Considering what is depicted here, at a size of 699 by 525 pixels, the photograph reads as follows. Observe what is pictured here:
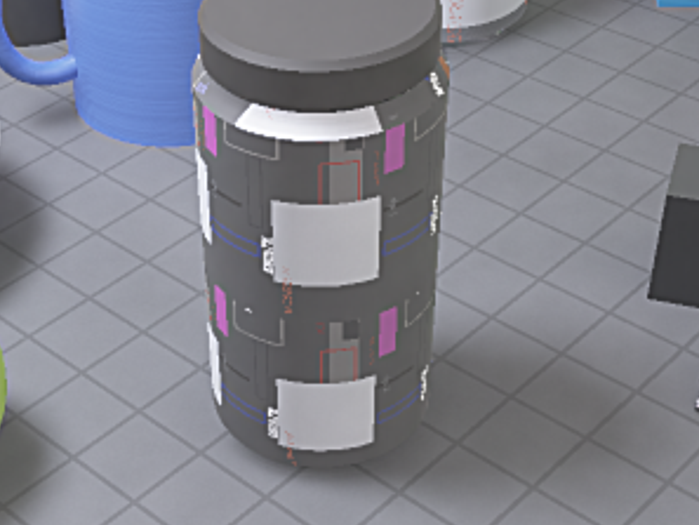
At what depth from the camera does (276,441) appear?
425 millimetres

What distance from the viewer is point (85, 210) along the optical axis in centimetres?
54.5

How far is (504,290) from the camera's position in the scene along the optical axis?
1.666 feet

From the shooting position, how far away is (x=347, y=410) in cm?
41.6
